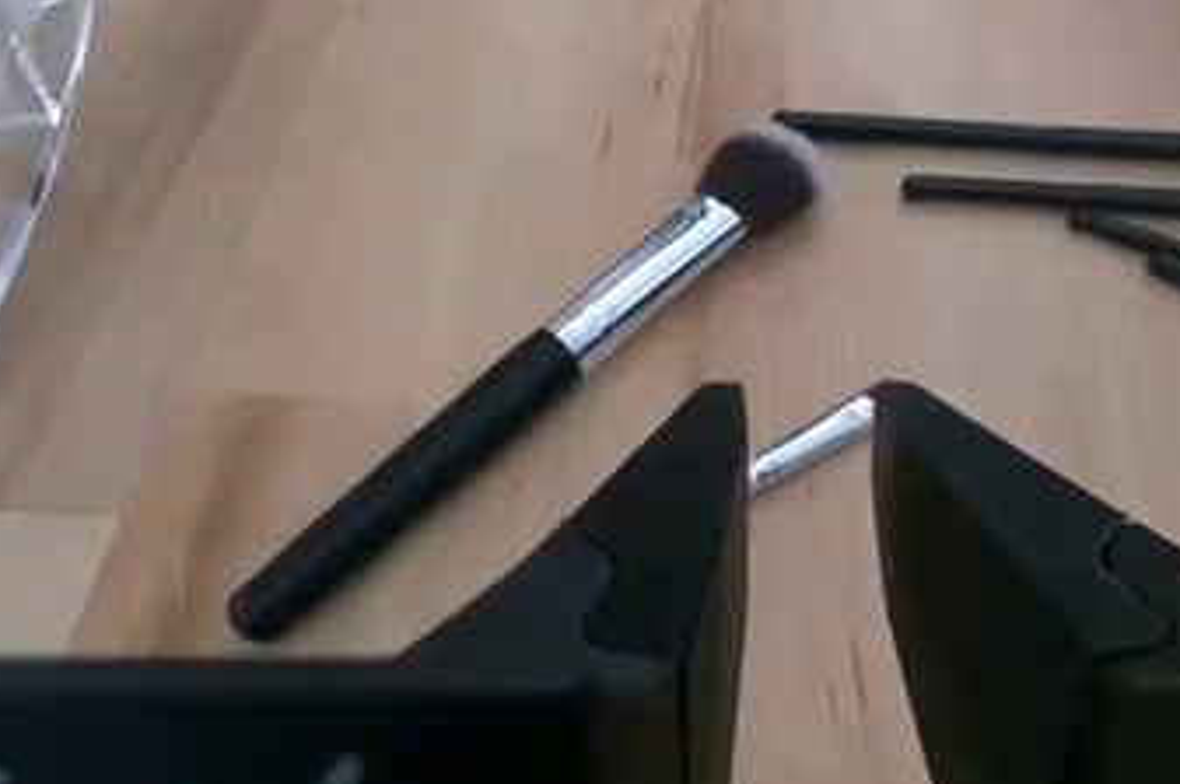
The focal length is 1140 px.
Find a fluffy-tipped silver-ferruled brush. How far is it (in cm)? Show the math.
Position in the image: (758, 180)
Endpoints: (230, 610), (803, 144)
Size in the image = sqrt((803 - 230)^2 + (610 - 144)^2) = 739 px
Real size ≈ 13.3 cm
Distance = focal length * real size / size in the image = 1140 * 13.3 / 739 = 20.5 cm
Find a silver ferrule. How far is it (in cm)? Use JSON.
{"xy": [705, 232], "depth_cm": 22.1}
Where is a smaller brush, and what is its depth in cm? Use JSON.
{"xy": [929, 187], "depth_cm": 23.9}
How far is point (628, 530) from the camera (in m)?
0.075
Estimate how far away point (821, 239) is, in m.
0.232
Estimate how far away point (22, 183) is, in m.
0.239
